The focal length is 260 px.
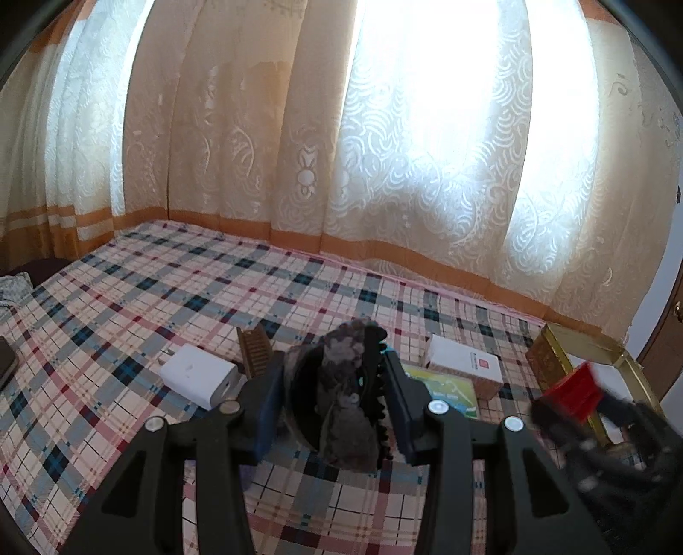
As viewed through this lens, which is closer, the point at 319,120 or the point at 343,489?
the point at 343,489

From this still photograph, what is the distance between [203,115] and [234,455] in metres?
0.451

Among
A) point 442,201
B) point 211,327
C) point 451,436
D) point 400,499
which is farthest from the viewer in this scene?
point 442,201

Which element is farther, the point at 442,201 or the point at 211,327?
the point at 442,201

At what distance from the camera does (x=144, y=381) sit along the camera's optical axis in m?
0.154

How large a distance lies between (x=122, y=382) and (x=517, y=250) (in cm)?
50.2

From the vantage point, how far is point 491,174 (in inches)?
10.87

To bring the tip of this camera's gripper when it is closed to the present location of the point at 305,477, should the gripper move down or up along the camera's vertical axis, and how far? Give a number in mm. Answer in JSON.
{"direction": "down", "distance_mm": 78}

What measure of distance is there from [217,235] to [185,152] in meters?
0.163

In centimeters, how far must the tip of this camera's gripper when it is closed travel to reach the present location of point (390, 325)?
16.1

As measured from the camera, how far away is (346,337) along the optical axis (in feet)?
0.345

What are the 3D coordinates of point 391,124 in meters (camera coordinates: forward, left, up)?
(0.291, -0.077, 0.223)

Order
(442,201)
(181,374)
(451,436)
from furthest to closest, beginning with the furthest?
(442,201)
(181,374)
(451,436)

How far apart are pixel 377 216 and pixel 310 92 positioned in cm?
20.8

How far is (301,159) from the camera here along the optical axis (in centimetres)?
32.5

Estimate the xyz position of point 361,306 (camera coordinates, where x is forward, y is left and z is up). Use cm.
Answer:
(30.3, -3.2, -1.6)

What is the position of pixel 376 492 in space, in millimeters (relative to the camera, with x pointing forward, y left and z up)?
(125, -26, -124)

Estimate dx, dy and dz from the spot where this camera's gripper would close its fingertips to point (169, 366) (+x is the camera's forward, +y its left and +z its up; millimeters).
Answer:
(22, 116, -17)

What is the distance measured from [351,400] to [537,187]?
38.6 centimetres

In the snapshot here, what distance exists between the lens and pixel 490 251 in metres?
0.337

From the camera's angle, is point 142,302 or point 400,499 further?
point 142,302

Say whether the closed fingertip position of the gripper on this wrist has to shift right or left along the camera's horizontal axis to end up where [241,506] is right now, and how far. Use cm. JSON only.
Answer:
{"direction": "left", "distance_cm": 2.1}

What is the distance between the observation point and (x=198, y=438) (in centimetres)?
5.8

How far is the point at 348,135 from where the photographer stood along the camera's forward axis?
0.947 feet

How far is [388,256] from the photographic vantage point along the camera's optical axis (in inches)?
16.20

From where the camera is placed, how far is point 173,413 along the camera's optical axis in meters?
0.142
